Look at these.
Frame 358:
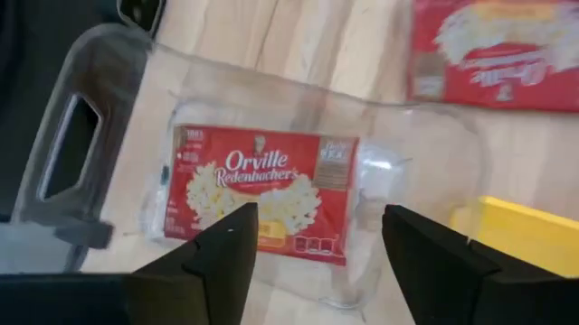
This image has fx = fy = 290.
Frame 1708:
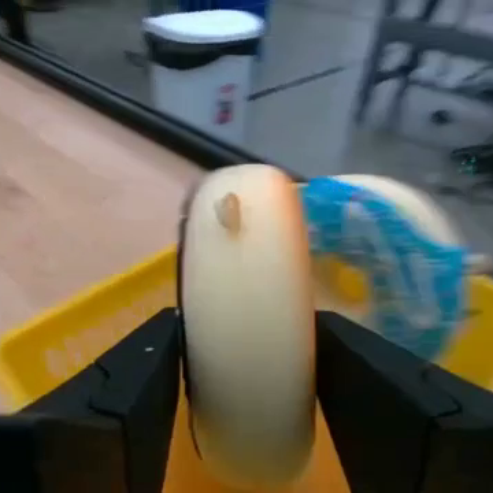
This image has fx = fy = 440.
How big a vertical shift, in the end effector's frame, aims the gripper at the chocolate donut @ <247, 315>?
1.3 centimeters up in the wrist view.
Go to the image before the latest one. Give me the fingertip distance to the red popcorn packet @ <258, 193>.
It's 13.9 centimeters.
